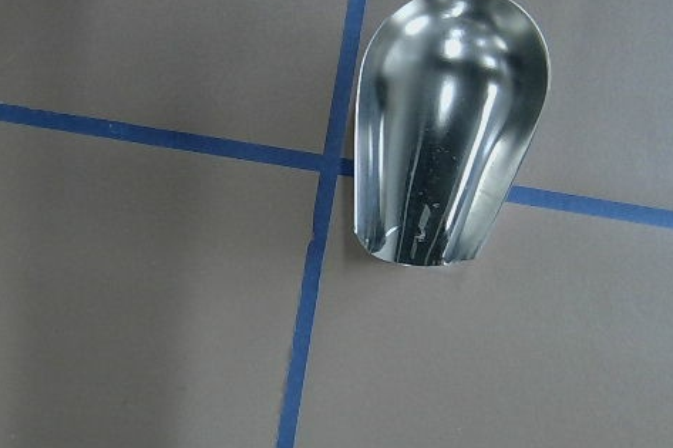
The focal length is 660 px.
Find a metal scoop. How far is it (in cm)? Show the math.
Pixel: (454, 67)
Endpoints: (370, 45), (542, 102)
Size in pixels = √((542 - 370)² + (102 - 45)²) = 181 px
True size ≈ 9.2 cm
Distance = focal length × true size / size in pixels = 660 × 9.2 / 181 = 33.5 cm
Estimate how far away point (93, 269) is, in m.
0.37
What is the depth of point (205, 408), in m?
0.37
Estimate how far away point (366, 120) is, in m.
0.35
